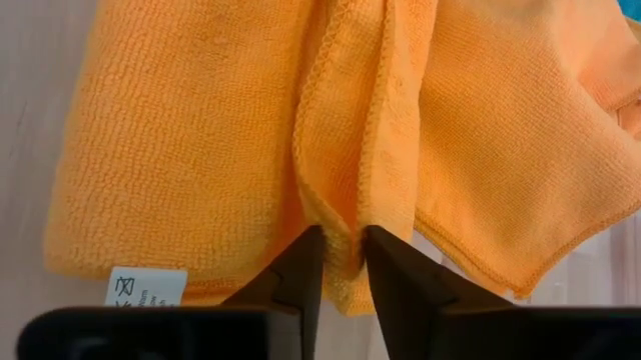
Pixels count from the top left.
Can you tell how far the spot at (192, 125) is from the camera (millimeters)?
Somewhere near 111 mm.
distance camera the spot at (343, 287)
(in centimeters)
It's about 11 cm away.
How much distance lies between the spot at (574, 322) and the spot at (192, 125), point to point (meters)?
~0.11 m
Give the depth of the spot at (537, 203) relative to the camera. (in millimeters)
181 mm, roughly.
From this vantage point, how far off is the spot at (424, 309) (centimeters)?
Looks like 7 cm.
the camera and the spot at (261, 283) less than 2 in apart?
no
